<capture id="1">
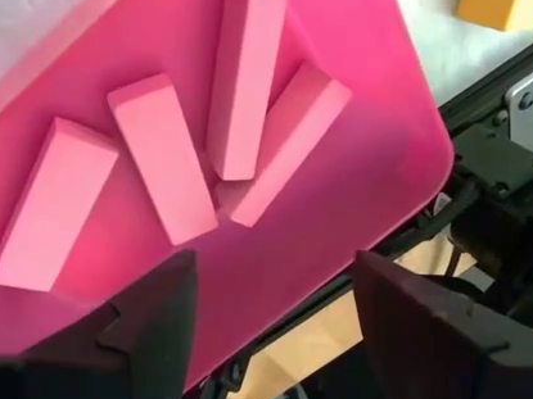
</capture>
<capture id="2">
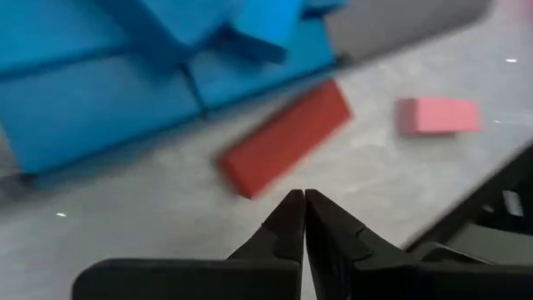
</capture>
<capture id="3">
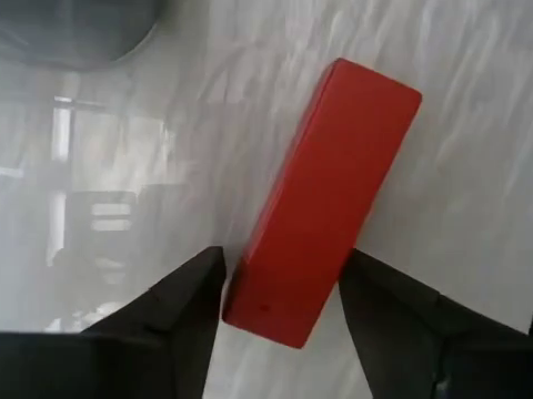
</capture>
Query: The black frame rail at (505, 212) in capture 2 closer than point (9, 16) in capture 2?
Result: No.
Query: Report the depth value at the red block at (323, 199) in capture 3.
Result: 9.4 centimeters.
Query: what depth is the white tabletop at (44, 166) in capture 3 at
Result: 9.8 centimeters.
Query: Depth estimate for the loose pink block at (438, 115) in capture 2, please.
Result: 20.0 centimeters.
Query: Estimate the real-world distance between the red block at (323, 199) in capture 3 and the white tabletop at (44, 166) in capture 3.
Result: 7.9 centimeters.
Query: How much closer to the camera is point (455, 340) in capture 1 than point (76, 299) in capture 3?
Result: 3.7 centimeters.
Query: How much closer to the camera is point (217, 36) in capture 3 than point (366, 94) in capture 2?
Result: 9.0 centimeters.
